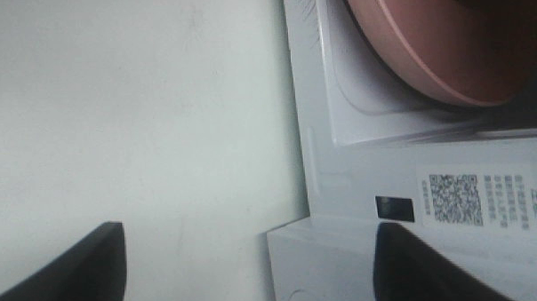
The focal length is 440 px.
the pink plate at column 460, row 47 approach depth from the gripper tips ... 0.195 m
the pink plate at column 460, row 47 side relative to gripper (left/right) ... Right
